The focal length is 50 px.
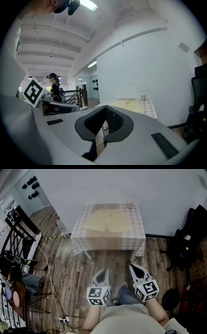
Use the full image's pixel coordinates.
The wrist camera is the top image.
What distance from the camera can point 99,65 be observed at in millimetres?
1573

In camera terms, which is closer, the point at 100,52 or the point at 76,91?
the point at 100,52

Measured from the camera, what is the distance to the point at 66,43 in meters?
1.944

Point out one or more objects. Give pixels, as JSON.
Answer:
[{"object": "person", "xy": [55, 87]}]

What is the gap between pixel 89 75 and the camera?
194.31 inches

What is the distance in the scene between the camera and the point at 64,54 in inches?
112.71

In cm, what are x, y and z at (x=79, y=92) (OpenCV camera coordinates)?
(-125.9, 52.1, 223.8)

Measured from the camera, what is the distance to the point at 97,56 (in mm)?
1606

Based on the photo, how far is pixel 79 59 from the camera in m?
2.697

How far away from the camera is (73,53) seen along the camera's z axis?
300.9cm

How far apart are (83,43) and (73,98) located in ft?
11.634

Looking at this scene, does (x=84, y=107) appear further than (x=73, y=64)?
No

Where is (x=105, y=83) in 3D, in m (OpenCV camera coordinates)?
(-0.014, 0.032, 1.393)

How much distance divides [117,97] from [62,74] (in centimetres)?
625.4

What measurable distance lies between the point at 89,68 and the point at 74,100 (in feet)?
10.549

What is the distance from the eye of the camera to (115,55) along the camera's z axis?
115.9 centimetres

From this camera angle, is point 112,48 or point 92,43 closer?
point 112,48

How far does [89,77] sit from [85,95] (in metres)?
3.160
